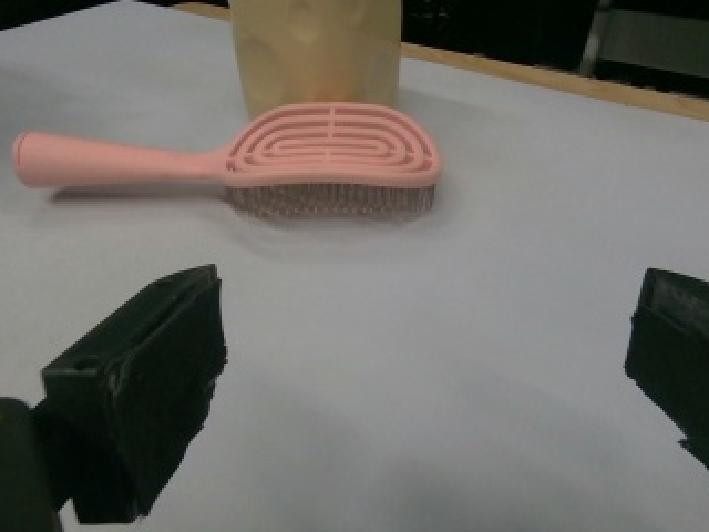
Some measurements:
Q: dist the point at (x=87, y=229) to the point at (x=355, y=490)?
1: 10 cm 2: 14 cm 3: 7 cm 4: 20 cm
A: 4
Q: dist the point at (x=85, y=111) to the point at (x=470, y=72)?
1: 18 cm 2: 31 cm 3: 10 cm 4: 55 cm
A: 2
Q: dist the point at (x=54, y=123) to the point at (x=415, y=207)?
1: 74 cm 2: 28 cm 3: 45 cm
A: 2
Q: What's the depth of the point at (x=289, y=29) in this frame?
1: 49 cm 2: 177 cm 3: 93 cm 4: 25 cm
A: 4
Q: Find which of the point at (x=87, y=229) and the point at (x=355, y=490) lies farther from the camera.
1: the point at (x=355, y=490) 2: the point at (x=87, y=229)
A: 2
Q: Which has the lower depth value, the point at (x=415, y=207) or the point at (x=85, y=111)?
1: the point at (x=415, y=207) 2: the point at (x=85, y=111)
A: 1
Q: Which is farther from the spot the photo was taken from, the point at (x=54, y=123) or the point at (x=470, y=72)?
1: the point at (x=54, y=123) 2: the point at (x=470, y=72)
A: 2
